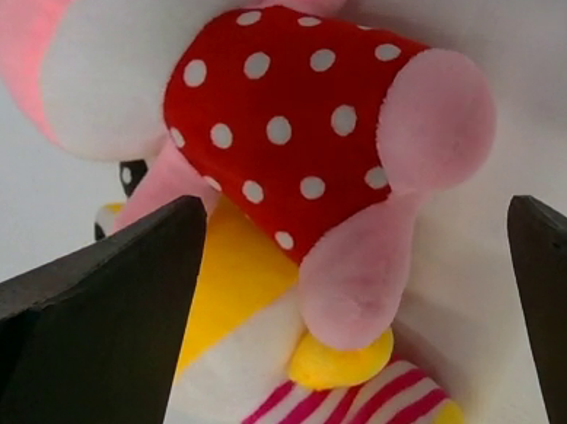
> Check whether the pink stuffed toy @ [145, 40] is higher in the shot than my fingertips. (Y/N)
Y
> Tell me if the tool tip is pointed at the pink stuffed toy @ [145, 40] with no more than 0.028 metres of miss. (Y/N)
N
